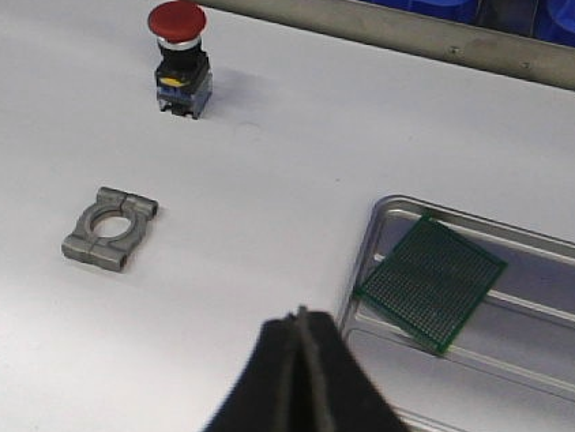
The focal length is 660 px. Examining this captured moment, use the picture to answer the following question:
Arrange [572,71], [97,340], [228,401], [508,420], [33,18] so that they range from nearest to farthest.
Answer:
[228,401] < [508,420] < [97,340] < [572,71] < [33,18]

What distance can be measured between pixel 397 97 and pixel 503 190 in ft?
0.346

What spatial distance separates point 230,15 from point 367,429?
0.501 meters

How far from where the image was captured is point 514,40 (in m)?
0.477

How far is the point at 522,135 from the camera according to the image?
464 mm

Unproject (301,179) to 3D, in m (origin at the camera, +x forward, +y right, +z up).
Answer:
(0.437, 0.009, 0.024)

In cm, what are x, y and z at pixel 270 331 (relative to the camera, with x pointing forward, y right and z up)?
(10.8, -0.3, -1.8)

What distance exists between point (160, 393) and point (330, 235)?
0.445ft

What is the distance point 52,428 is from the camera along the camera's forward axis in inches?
13.21

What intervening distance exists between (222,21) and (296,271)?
9.62 inches

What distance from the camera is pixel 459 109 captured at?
1.568 feet

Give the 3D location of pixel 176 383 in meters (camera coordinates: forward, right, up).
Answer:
(0.351, -0.057, -0.086)

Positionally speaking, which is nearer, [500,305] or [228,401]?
[228,401]

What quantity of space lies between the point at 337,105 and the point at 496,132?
114mm

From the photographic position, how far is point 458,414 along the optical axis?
1.124 ft

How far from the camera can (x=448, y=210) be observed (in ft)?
1.351

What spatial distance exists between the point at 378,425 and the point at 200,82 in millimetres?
399

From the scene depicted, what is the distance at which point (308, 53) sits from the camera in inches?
20.19

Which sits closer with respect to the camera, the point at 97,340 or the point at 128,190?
the point at 97,340

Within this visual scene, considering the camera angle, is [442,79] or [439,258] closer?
[439,258]

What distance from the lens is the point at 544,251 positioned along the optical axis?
15.83 inches

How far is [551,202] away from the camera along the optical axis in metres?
0.428

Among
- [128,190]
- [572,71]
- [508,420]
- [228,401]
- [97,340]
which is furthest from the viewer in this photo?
[572,71]
